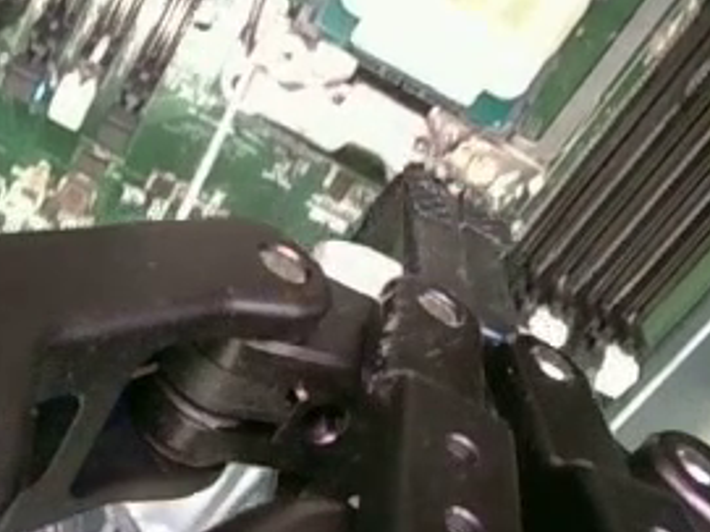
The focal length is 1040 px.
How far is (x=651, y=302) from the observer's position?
24.5 cm

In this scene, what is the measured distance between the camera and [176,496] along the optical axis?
0.106 meters

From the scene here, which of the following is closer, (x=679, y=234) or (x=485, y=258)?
(x=485, y=258)

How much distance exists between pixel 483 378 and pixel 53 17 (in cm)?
13.8

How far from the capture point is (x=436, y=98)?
0.716 ft

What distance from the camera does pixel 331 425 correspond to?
111 mm

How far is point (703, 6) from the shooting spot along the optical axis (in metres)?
0.211

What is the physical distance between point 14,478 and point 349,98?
157 millimetres

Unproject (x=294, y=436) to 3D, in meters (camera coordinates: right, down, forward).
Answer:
(-0.006, 0.018, 0.112)

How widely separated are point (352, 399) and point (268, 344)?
1.1 cm

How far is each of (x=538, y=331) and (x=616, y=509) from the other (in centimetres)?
13.8

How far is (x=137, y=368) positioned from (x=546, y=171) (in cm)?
14.8

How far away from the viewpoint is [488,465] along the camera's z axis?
0.302 feet

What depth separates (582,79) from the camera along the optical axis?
0.219 m

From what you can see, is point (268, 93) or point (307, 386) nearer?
point (307, 386)

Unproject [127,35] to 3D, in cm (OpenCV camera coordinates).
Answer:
(-4.7, -4.7, 21.5)

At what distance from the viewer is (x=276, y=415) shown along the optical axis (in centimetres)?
11.1

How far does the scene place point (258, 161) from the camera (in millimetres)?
233

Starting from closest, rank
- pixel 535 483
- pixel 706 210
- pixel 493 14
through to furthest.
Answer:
1. pixel 535 483
2. pixel 493 14
3. pixel 706 210

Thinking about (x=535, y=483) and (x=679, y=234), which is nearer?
(x=535, y=483)

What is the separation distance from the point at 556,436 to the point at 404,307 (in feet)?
0.073

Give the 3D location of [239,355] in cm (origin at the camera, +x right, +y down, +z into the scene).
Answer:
(-1.2, 0.9, 10.6)

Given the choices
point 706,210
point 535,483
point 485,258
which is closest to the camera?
point 535,483
